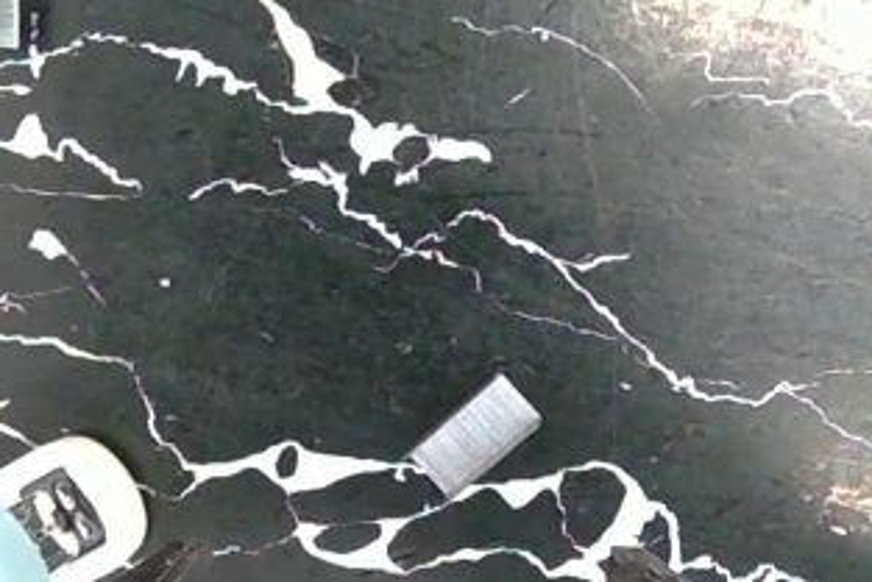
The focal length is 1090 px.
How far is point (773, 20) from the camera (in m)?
0.19
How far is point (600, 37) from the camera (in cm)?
19.5
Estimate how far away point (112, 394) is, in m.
0.23
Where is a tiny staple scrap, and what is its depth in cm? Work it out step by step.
Position in the image: (491, 421)
Edge pixels: (429, 478), (522, 399)
Apparent size = sqrt((522 - 429)^2 + (478 - 399)^2) = 122 px
Physical size: about 2.5 cm
Distance = focal length * physical size / apparent size = 1090 * 2.5 / 122 = 22.3 cm
